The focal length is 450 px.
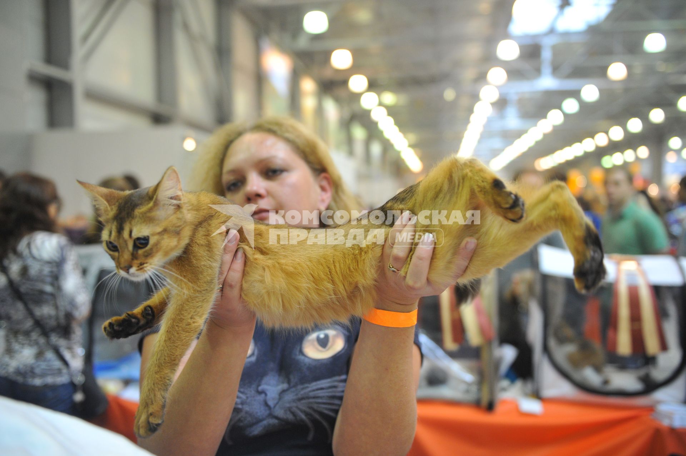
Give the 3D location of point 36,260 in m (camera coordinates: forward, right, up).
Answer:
(2.75, -1.87, -0.20)

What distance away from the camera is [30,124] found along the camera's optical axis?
6086 millimetres

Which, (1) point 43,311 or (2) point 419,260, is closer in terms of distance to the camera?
(2) point 419,260

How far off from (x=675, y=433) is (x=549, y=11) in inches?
380

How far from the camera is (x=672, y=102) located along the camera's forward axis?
1738 centimetres

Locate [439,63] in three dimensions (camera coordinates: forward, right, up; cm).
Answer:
(1402, 301, 512)

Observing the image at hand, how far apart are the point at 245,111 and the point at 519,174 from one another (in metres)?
8.73

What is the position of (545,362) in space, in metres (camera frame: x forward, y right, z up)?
(2.83, 1.27, -0.84)

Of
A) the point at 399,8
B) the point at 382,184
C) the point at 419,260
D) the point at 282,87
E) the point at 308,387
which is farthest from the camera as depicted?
the point at 382,184

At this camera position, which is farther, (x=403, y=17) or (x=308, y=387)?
(x=403, y=17)

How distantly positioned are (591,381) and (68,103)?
7127 mm

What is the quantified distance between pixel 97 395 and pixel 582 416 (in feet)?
9.54

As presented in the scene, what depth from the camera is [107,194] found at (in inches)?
44.8

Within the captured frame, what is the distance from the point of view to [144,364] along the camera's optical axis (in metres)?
1.43

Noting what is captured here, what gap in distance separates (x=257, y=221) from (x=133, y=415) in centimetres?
203

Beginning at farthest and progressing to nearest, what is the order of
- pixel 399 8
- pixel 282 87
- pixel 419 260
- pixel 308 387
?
pixel 282 87
pixel 399 8
pixel 308 387
pixel 419 260

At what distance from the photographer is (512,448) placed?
2.61 meters

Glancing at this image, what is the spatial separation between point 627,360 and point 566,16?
397 inches

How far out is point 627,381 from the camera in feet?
8.75

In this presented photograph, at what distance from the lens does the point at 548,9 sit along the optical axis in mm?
9500

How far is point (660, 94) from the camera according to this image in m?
17.0

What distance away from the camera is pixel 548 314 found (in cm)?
281
